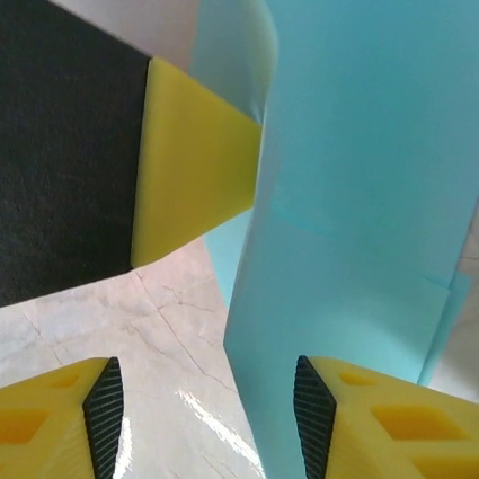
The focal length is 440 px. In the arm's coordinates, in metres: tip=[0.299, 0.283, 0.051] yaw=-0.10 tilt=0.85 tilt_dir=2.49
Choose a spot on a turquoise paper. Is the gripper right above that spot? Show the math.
Turquoise paper: pixel (402, 44)
Where the gripper would land: (311, 333)
Offset right in the image: about 0.025 m
Offset up in the image: about 0.072 m
Image right, in the arm's axes = (cos(yaw), sin(yaw)) = (cos(-0.10), sin(-0.10)) = (0.995, -0.100)
Image up, in the arm's axes = (-sin(yaw), cos(yaw)) = (0.100, 0.995)
Move = offset right * image right + offset up * image up = 0.025 * (0.995, -0.100) + 0.072 * (0.100, 0.995) = (0.032, 0.069) m
Goal = tip + move = (0.299, 0.283) + (0.032, 0.069) = (0.331, 0.352) m
Distance to move = sqrt(0.032^2 + 0.069^2) = 0.076 m
Lined up (within 0.02 m)? 0.076 >= 0.02, so no
